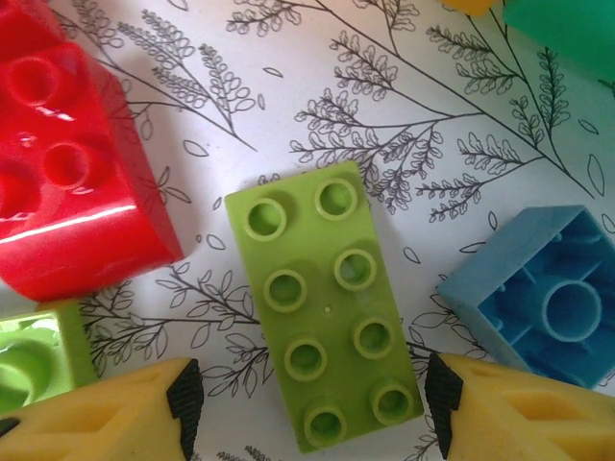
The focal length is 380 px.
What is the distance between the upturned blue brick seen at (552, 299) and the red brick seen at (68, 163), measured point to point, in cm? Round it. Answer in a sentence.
The straight-line distance between the upturned blue brick seen at (552, 299) and the red brick seen at (68, 163) is 10 cm.
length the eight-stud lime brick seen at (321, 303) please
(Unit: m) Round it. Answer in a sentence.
The estimate for the length of the eight-stud lime brick seen at (321, 303) is 0.06 m.
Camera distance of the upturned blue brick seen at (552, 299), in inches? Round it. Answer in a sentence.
Along the camera's viewing axis, the upturned blue brick seen at (552, 299) is 3 in out.
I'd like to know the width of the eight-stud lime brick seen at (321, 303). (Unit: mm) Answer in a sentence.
To grasp the eight-stud lime brick seen at (321, 303), the gripper must open about 31 mm.
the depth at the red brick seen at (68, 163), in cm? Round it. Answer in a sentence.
Seen from the camera, the red brick seen at (68, 163) lies at a depth of 7 cm.
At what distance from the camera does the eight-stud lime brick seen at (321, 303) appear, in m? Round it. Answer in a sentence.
Measured from the camera, the eight-stud lime brick seen at (321, 303) is 0.09 m away.
